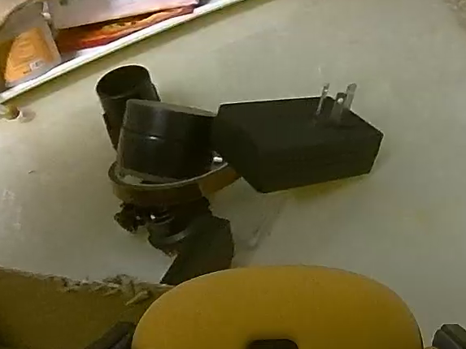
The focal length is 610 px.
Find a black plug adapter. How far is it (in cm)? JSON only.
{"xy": [290, 143], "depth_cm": 32.7}
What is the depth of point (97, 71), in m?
0.495
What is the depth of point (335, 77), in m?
0.449
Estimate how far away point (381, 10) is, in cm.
51.2
